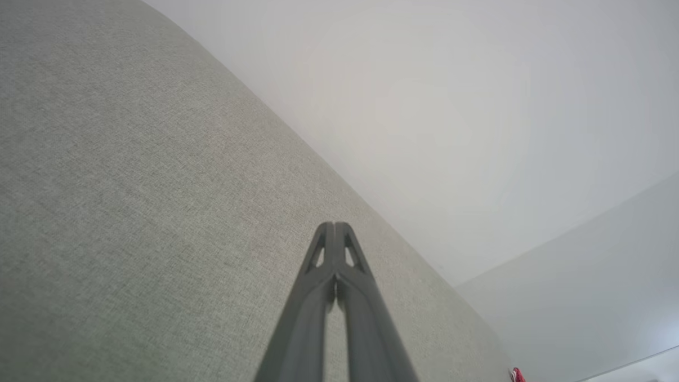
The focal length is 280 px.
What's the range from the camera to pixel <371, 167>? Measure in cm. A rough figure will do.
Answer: That's 69cm.
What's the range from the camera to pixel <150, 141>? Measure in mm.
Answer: That's 228mm.
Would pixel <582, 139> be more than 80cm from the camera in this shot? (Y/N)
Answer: N.
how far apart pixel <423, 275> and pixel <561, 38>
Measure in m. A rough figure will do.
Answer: They're about 0.49m apart.
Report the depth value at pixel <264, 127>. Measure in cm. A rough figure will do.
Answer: Close to 38cm.
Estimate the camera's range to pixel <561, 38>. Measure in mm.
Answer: 477mm from the camera.
